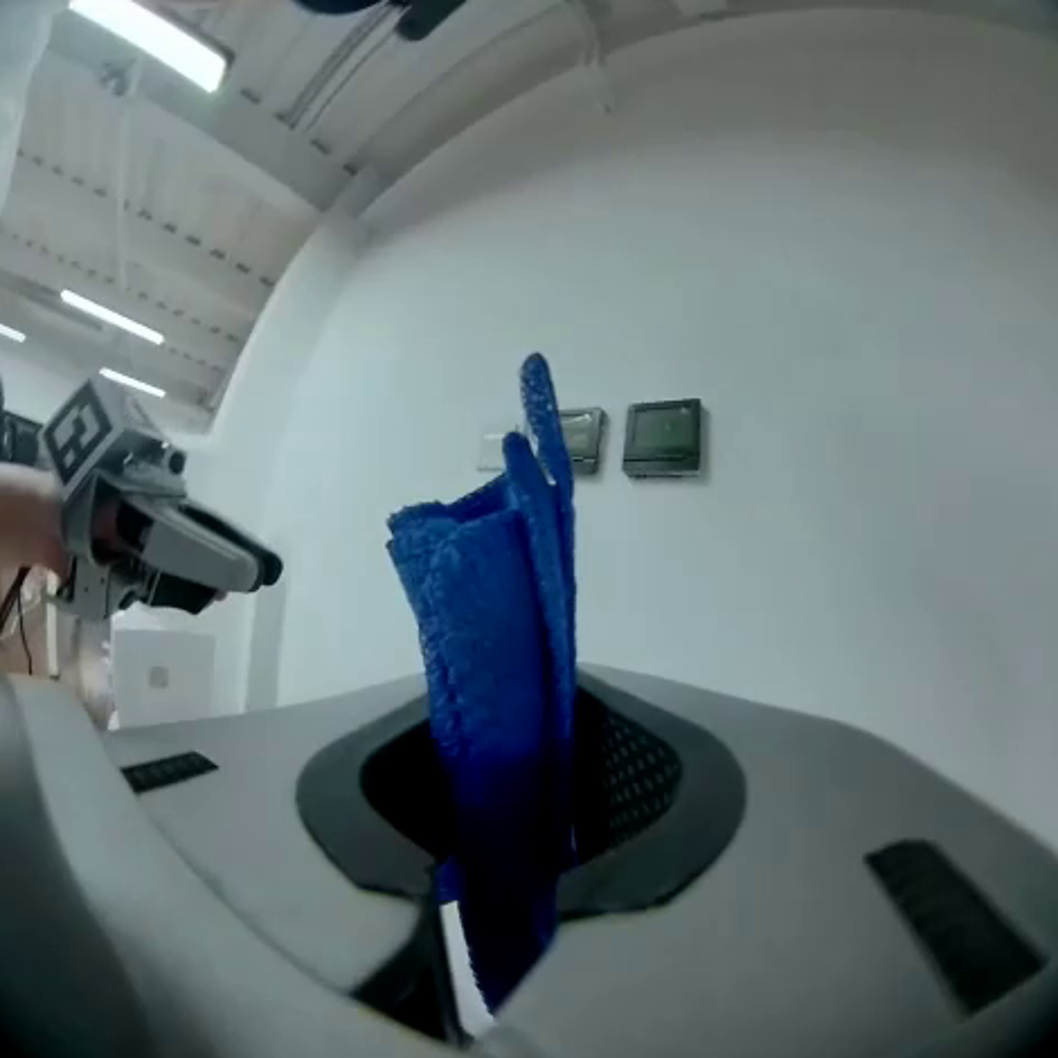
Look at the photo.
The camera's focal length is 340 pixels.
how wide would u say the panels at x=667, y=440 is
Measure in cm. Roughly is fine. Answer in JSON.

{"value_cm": 9}

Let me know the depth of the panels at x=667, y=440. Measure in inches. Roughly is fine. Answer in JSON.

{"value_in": 14}

